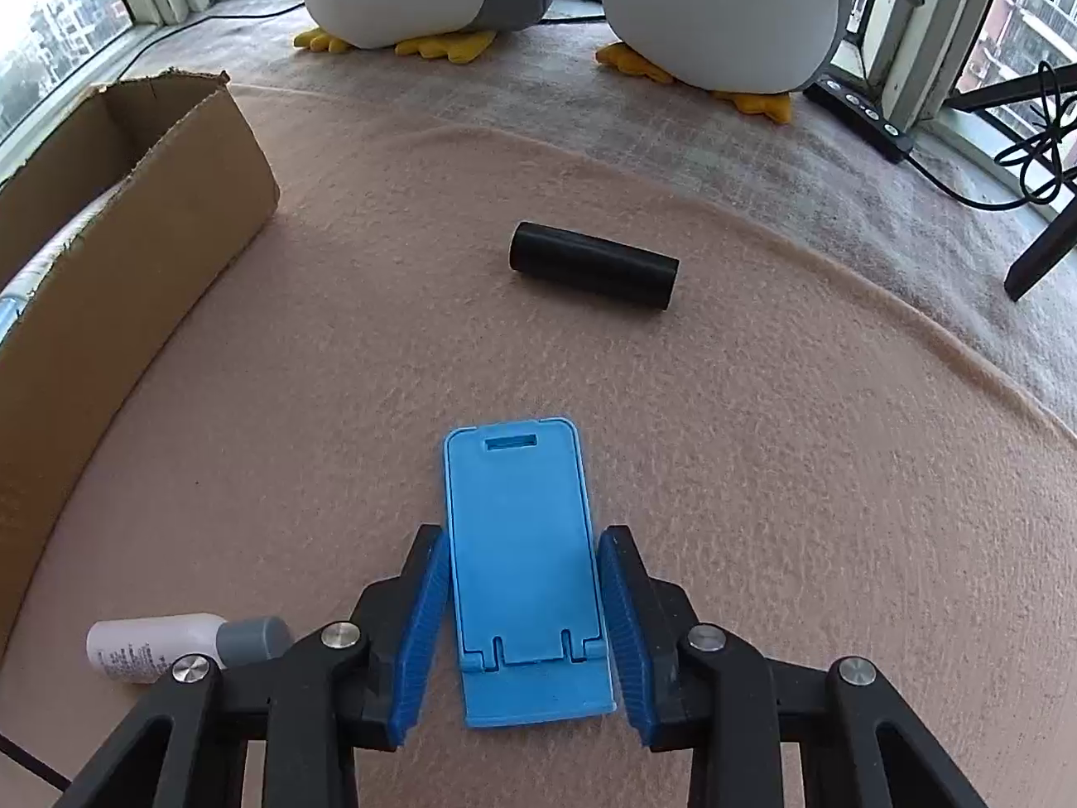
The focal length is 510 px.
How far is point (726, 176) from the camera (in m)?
0.18
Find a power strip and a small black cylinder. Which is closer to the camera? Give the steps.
Power strip: pixel (825, 92), depth ≈ 20.5 cm
Small black cylinder: pixel (563, 257), depth ≈ 15.1 cm
Compare the depths: 15.1 < 20.5
Answer: small black cylinder
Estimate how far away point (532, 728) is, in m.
0.11
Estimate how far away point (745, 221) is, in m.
0.17
